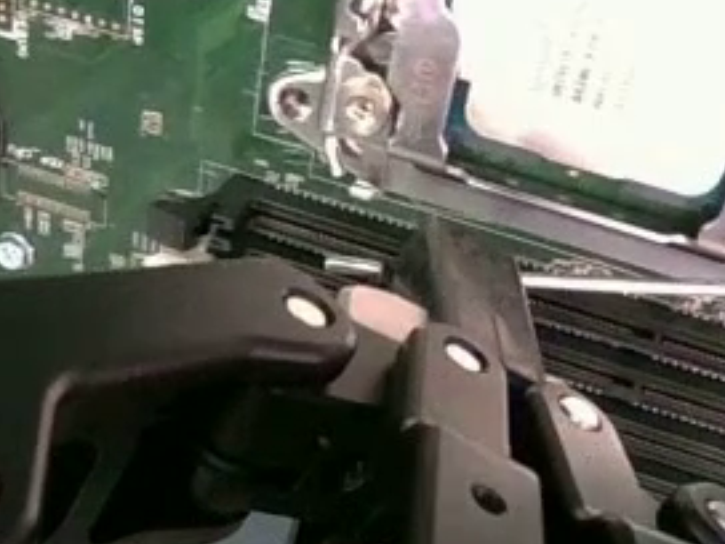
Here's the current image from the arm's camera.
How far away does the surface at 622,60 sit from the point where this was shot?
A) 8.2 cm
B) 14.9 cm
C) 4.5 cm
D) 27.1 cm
B)
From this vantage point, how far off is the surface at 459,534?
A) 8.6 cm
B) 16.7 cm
A)
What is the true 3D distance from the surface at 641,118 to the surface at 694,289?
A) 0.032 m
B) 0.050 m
A)
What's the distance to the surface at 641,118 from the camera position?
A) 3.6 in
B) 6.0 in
B)
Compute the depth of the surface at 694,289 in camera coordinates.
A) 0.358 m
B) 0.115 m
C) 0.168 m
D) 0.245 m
C)
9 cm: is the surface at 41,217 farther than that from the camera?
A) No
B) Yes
B)
